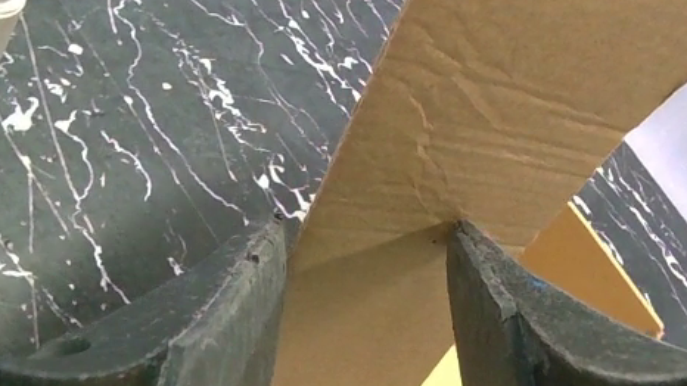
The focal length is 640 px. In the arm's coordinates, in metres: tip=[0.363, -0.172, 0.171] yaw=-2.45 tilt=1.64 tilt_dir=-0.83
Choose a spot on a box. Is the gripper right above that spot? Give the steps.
Box: at (558, 27)
Spot straight below the gripper: (364, 227)
Gap right in the picture ≈ -0.002 m
Gap up in the picture ≈ 0.009 m
Picture right, in the arm's axes = (cos(yaw), sin(yaw)) = (cos(-2.45), sin(-2.45)) = (-0.770, -0.638)
Picture up, in the arm's axes = (-sin(yaw), cos(yaw)) = (0.638, -0.770)
Move = gap right · picture right + gap up · picture up = -0.002 · (-0.770, -0.638) + 0.009 · (0.638, -0.770) = (0.007, -0.006) m
Goal = tip + move = (0.363, -0.172) + (0.007, -0.006) = (0.370, -0.178) m
Distance to move = √(0.007² + (-0.006)²) = 0.009 m
Lined up (within 0.02 m)? 0.009 < 0.02, so yes
